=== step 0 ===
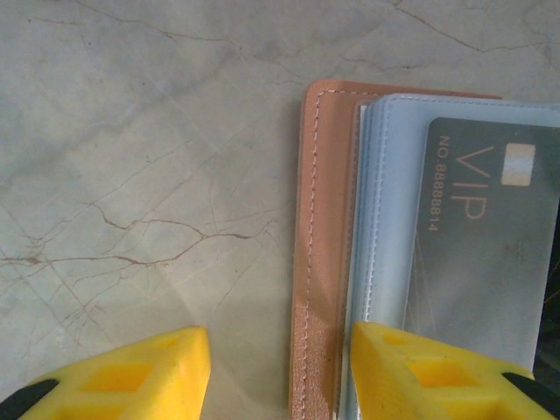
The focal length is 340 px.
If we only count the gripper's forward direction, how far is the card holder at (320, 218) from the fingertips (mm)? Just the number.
13
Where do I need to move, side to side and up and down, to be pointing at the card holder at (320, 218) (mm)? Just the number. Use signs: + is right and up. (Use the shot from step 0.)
(11, 31)
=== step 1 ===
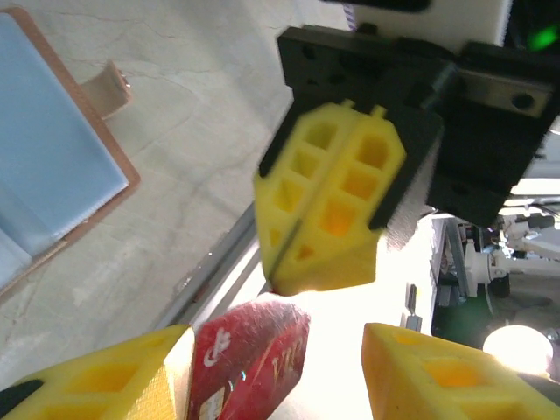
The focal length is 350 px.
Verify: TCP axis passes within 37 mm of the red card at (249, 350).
Yep.
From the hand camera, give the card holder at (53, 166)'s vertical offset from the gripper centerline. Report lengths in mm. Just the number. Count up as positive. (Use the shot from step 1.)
18
